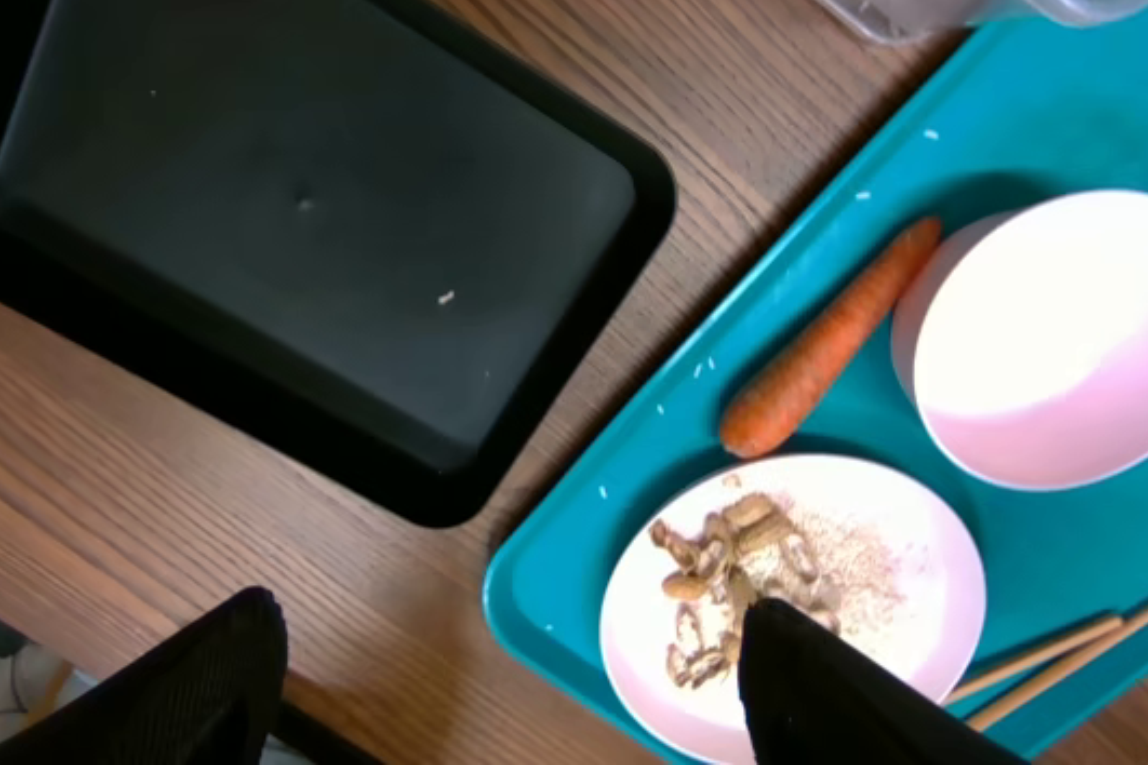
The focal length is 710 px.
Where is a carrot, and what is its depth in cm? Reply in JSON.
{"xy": [775, 405], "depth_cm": 30.3}
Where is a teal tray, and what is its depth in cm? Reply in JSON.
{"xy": [1058, 109], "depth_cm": 28.6}
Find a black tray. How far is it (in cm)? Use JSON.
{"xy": [279, 163], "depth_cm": 30.0}
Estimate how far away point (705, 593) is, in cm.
34.8
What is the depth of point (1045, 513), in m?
0.344
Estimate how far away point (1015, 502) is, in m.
0.342
